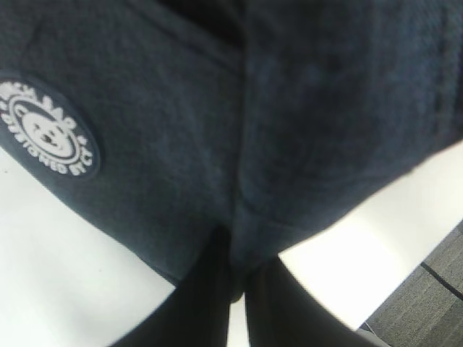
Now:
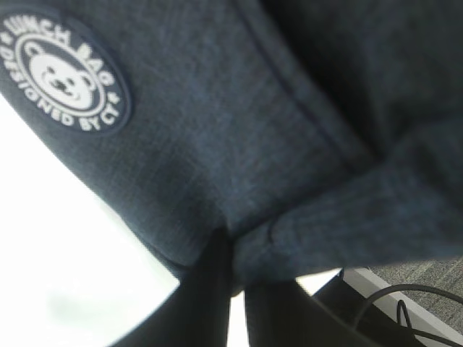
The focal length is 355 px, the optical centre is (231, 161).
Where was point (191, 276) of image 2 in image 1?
on the gripper
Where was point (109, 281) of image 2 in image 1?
out of view
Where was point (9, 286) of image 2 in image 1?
out of view
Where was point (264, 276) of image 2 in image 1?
on the gripper
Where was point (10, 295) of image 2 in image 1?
out of view
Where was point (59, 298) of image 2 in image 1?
out of view
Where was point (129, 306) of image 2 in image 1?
out of view
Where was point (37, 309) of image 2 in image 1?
out of view
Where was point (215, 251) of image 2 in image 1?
on the gripper
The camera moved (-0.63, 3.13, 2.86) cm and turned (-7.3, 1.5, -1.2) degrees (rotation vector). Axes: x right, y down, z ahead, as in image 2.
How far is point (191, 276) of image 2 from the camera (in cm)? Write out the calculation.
Match in image 1: it moves with the camera, so can't triangulate
Depth by eye: about 8.8 cm
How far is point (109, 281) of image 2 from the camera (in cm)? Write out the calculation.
Match in image 1: out of view, so can't triangulate
Depth by eye: about 15.9 cm
